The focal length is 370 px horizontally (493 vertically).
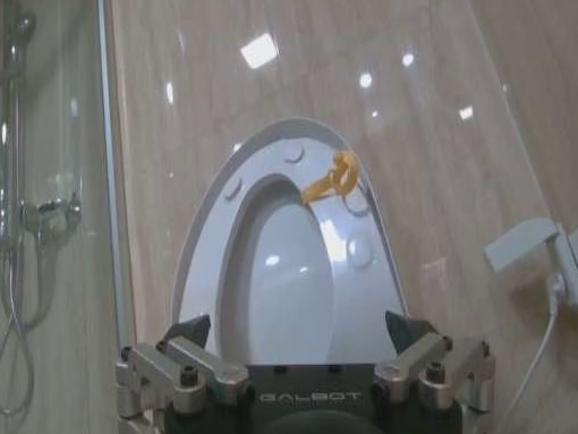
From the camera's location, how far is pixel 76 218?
3.726ft

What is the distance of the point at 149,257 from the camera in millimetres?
1062

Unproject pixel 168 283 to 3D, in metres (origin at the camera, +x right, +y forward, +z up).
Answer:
(-0.331, 1.014, -0.139)

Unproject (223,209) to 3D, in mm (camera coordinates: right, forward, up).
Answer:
(-122, 697, 11)

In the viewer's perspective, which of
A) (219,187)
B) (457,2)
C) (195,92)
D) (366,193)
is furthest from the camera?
(195,92)

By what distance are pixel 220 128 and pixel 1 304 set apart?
0.605 meters

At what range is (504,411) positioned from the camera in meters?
0.631

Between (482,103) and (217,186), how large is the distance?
0.571 meters

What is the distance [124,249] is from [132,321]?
167mm

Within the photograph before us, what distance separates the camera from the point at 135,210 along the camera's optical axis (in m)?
1.120

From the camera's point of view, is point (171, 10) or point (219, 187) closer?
point (219, 187)

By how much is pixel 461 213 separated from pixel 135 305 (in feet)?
2.809

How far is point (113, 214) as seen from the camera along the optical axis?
1109 millimetres

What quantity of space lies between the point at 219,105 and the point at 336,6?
389 mm

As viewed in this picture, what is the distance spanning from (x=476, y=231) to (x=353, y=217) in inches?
13.05

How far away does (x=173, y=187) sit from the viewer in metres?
1.084

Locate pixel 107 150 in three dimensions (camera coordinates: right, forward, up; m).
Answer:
(-0.573, 1.158, 0.158)

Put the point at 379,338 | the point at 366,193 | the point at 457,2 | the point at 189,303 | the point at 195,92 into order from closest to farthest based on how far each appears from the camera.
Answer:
1. the point at 379,338
2. the point at 366,193
3. the point at 189,303
4. the point at 457,2
5. the point at 195,92

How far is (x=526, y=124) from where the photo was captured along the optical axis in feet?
2.240

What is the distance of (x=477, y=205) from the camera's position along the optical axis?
0.736 metres

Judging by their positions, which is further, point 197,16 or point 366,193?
point 197,16

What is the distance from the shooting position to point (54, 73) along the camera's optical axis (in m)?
1.316

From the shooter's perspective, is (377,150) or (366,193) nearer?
(366,193)
